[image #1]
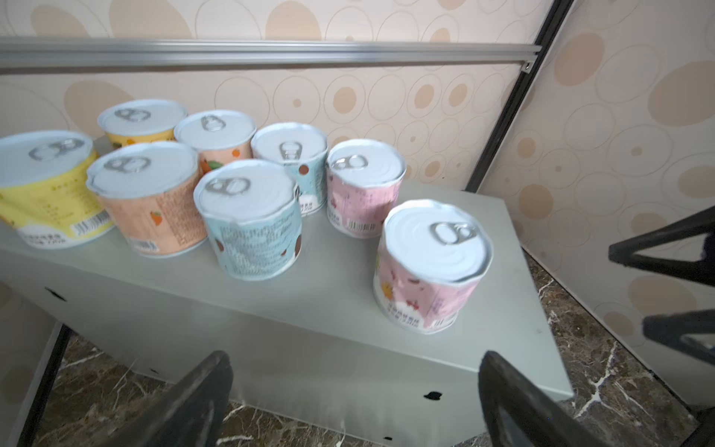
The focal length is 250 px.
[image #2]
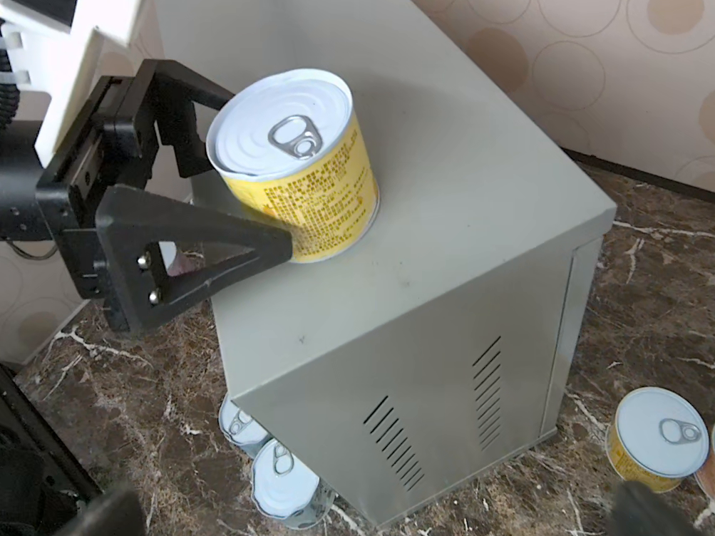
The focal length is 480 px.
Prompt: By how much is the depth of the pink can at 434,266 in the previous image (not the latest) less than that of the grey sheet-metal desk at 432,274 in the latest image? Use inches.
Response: 3.2in

